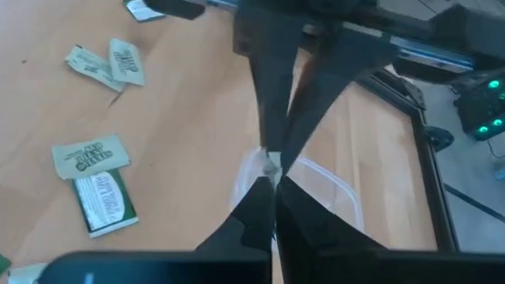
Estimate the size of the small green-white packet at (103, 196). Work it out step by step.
Real size ≈ 5.1 cm
Edges: (96, 174), (114, 229)
Apparent size = √((114 - 96)² + (229 - 174)²) = 58 px
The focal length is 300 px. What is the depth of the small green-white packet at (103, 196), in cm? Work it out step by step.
Distance from the camera = focal length × real size / apparent size = 300 × 5.1 / 58 = 26.4 cm
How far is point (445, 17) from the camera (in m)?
0.14
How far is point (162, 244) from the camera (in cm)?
25.9
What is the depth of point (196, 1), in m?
0.15
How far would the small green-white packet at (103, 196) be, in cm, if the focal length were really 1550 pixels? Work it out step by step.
Distance from the camera = focal length × real size / apparent size = 1550 × 5.1 / 58 = 136.3 cm
